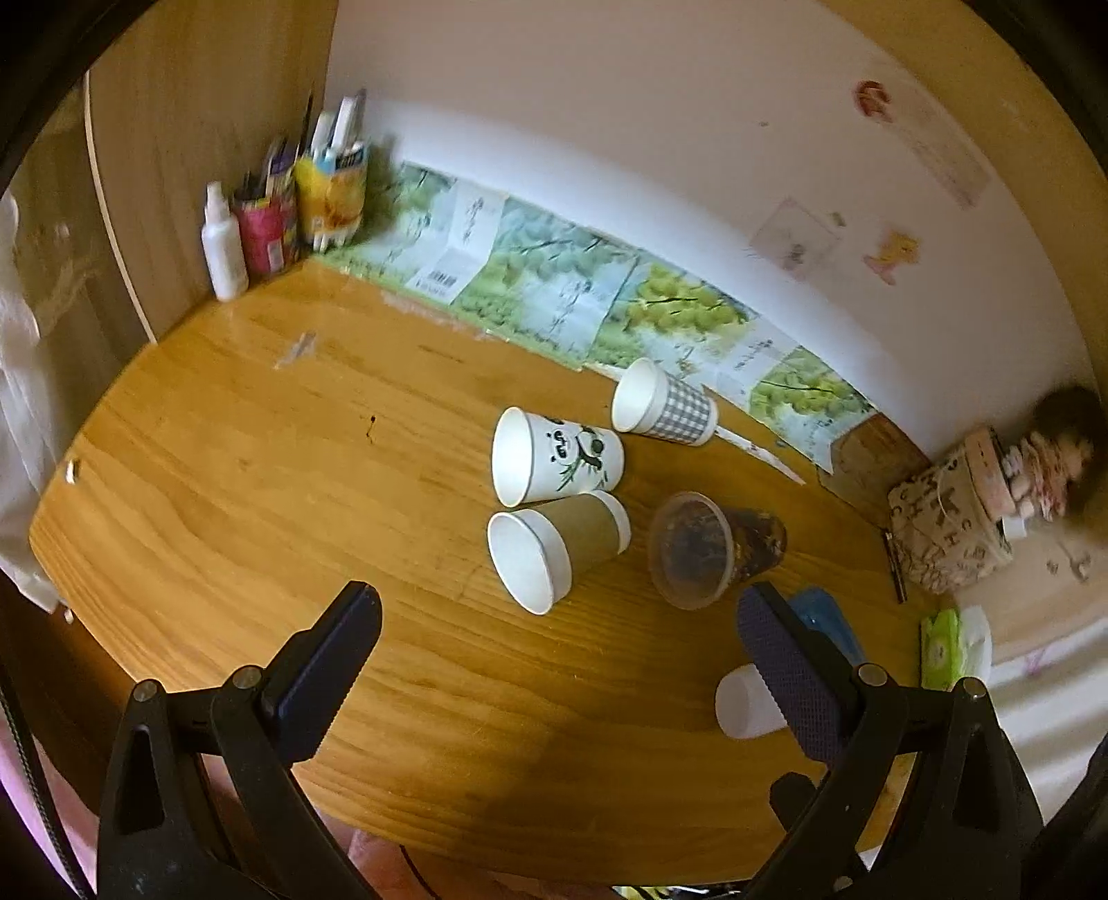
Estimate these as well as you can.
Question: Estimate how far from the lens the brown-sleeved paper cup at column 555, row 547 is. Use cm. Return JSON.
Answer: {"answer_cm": 25.9}

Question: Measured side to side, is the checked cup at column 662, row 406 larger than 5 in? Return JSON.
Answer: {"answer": false}

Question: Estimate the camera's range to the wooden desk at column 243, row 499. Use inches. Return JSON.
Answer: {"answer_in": 10.3}

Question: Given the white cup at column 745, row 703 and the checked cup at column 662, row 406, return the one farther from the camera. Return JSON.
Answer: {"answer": "checked cup"}

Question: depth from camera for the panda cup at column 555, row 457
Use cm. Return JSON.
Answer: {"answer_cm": 29.4}

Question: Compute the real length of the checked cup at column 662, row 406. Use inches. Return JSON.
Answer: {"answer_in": 4.1}

